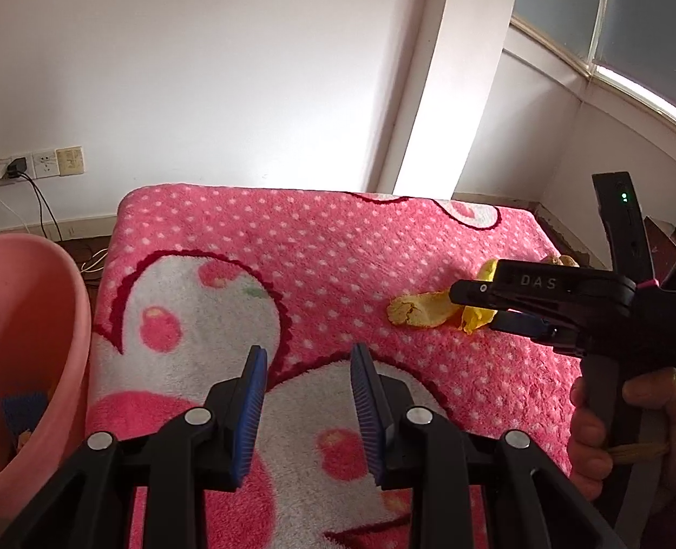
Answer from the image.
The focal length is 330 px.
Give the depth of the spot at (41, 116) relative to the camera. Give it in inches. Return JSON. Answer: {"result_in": 22.0}
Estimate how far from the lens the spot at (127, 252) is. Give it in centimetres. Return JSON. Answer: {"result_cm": 20.9}
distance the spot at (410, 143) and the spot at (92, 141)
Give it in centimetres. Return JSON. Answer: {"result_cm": 95.5}
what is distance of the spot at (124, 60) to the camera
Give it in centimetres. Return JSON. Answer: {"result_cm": 58.9}
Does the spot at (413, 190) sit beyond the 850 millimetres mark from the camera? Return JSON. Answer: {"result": true}
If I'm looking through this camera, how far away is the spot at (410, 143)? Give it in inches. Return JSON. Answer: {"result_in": 38.3}
